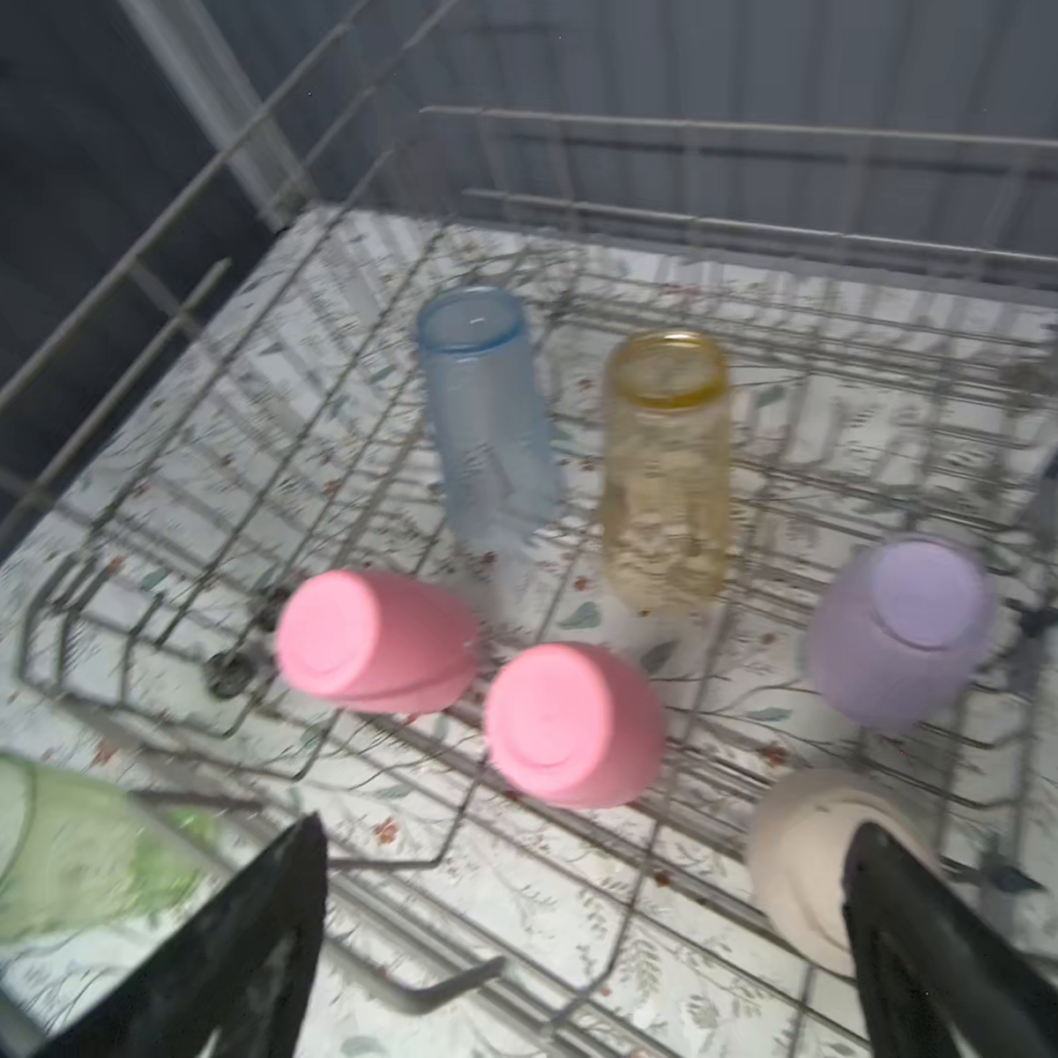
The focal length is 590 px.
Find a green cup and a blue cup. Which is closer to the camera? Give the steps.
Green cup: at (19, 850), depth ≈ 28.0 cm
Blue cup: at (489, 428), depth ≈ 35.3 cm
Compare the depths: 28.0 < 35.3
Answer: green cup
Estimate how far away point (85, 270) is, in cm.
62.9
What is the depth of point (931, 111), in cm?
43.5
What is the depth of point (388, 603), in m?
0.307
